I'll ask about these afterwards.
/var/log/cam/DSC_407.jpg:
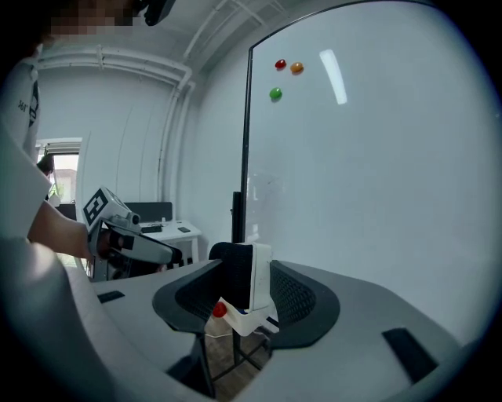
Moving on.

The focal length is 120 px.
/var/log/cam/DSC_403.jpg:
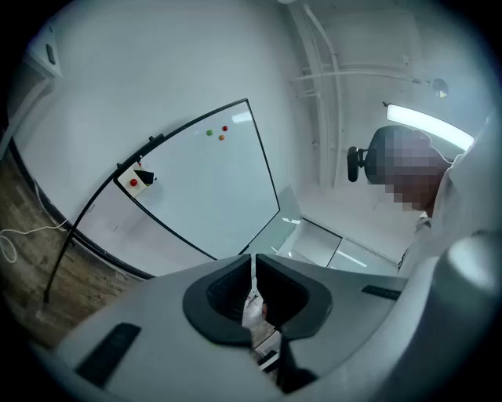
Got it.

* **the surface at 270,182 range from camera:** 110.1 centimeters
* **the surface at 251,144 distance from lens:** 83.8 centimeters
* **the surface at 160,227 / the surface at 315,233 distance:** 240.4 centimeters
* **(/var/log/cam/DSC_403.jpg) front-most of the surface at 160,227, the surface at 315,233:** the surface at 160,227
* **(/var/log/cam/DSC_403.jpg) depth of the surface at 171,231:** 61.6 centimeters
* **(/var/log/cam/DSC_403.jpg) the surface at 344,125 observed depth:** 160.7 centimeters
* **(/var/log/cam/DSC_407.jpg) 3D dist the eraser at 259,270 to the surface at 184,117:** 214.8 centimeters
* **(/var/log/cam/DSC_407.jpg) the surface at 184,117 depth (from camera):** 144.0 centimeters
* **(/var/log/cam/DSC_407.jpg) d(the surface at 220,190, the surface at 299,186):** 88.7 centimeters
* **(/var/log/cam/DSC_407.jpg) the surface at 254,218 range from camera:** 26.2 centimeters
